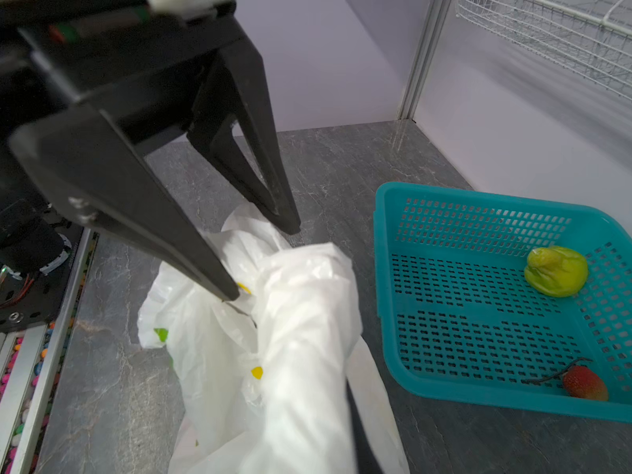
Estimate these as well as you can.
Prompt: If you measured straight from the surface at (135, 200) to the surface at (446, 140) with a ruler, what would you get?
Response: 70.7 cm.

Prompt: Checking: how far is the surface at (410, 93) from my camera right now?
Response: 70.7 cm.

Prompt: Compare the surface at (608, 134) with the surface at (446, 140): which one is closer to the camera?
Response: The surface at (608, 134).

